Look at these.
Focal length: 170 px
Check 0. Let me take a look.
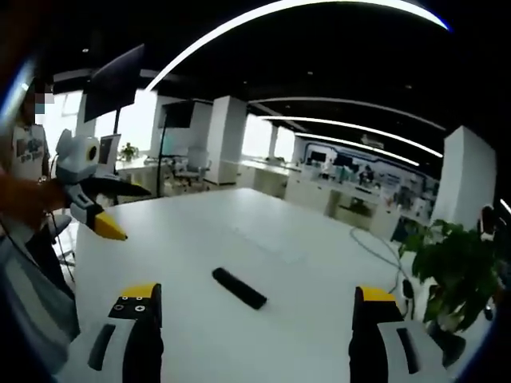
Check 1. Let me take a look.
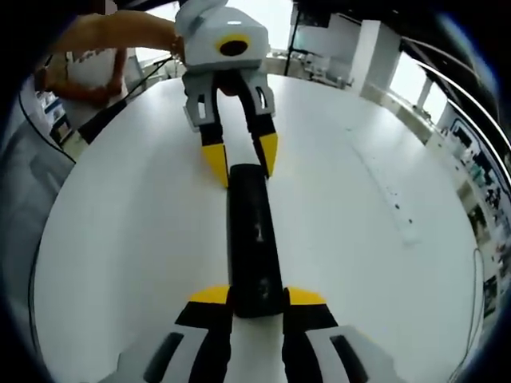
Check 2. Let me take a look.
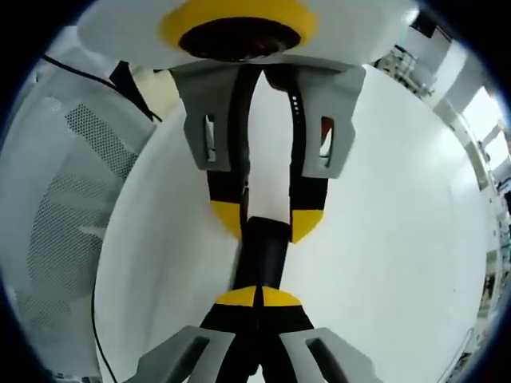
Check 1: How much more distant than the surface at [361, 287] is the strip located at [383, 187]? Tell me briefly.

It's 0.08 metres deeper.

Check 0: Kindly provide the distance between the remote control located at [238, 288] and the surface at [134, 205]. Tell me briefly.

I'd say 0.67 metres.

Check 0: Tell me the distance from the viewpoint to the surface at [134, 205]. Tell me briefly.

Maybe 0.68 metres.

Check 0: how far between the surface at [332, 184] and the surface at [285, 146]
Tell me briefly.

Just about 2.99 metres.

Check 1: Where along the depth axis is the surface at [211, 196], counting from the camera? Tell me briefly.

Depth: 0.17 metres.

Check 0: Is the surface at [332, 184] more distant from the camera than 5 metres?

no

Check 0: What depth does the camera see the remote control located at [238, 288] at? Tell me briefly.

Close to 0.35 metres.

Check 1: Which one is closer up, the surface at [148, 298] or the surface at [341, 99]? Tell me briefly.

I'd say the surface at [148, 298].

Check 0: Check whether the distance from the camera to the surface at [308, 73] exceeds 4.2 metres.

no

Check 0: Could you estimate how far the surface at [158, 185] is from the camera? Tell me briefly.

Its depth is about 1.83 metres.

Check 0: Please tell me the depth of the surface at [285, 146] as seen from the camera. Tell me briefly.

Close to 5.27 metres.

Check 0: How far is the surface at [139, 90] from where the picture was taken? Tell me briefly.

Maybe 2.53 metres.

